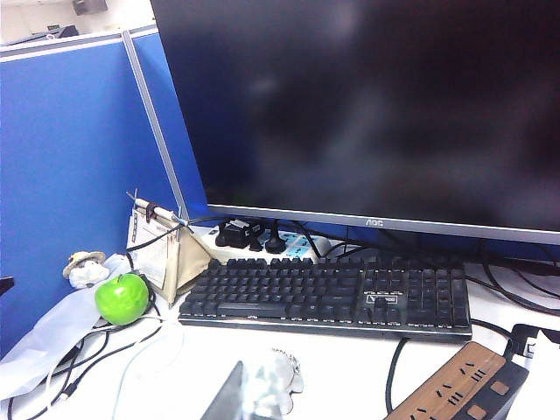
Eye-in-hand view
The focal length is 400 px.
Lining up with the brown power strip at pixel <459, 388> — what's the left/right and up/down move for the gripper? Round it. right: 7 inches, down: 12 inches
